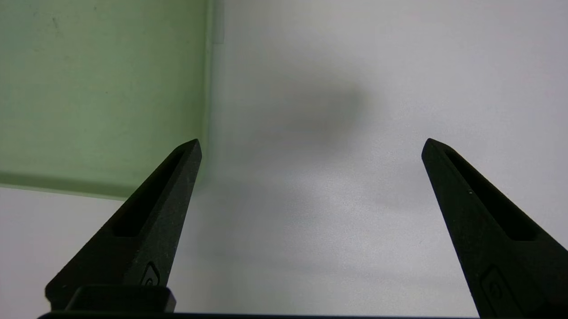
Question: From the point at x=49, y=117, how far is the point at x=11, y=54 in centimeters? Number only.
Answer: 4.6

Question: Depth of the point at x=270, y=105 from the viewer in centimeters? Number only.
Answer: 19.6

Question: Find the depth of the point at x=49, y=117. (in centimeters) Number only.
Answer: 20.6

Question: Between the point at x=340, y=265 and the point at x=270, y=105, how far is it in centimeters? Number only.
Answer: 12.7

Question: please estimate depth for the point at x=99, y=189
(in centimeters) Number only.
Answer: 21.4

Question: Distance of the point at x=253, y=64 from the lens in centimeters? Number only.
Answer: 19.2

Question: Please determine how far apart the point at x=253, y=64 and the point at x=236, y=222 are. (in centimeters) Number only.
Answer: 11.2

